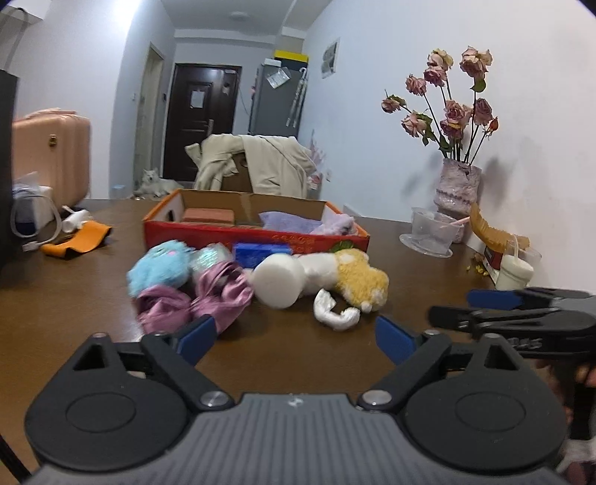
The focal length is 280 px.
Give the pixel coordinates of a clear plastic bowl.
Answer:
(432, 231)

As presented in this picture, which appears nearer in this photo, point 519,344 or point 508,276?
point 519,344

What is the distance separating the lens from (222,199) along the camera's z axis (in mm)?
562

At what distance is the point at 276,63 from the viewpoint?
2.598m

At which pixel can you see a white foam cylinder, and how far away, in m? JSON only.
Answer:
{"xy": [278, 280], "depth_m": 0.311}

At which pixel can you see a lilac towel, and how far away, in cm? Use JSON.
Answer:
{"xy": [289, 223], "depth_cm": 54.1}

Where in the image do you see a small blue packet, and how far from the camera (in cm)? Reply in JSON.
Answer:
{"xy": [261, 254], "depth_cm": 35.1}

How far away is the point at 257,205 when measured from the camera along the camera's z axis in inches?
22.90

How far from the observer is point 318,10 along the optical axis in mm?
2264

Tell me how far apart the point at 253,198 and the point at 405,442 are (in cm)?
56.4

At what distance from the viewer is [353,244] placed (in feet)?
1.327

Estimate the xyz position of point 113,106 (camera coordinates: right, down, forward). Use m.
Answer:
(-1.778, -1.372, 1.986)

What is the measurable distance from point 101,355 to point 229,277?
19.9 centimetres

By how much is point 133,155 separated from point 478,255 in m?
3.605

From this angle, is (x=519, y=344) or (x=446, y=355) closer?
(x=446, y=355)

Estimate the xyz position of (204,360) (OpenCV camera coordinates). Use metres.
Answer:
(-0.084, 0.102, 0.229)

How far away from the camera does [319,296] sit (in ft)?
1.059

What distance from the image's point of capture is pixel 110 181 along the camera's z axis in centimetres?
231.8

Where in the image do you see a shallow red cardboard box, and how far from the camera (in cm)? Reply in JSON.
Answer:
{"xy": [257, 235], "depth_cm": 36.9}

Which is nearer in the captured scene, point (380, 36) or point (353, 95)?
point (380, 36)

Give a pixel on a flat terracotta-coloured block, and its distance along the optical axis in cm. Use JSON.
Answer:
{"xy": [209, 215], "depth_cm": 51.1}

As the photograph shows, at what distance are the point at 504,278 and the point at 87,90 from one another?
3269mm

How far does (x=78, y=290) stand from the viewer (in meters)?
0.271
